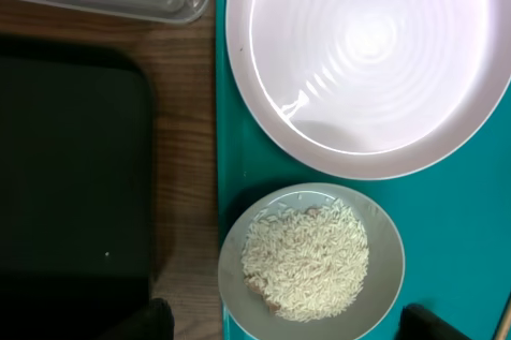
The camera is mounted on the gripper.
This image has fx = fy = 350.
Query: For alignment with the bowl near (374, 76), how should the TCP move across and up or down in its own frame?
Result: 5.9 centimeters to the right and 4.0 centimeters up.
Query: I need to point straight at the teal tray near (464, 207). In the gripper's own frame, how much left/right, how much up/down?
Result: 13.9 centimeters to the right and 5.7 centimeters down.
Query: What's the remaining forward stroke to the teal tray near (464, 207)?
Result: 16.9 centimeters.
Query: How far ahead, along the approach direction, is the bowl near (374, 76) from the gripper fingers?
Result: 17.5 centimeters.
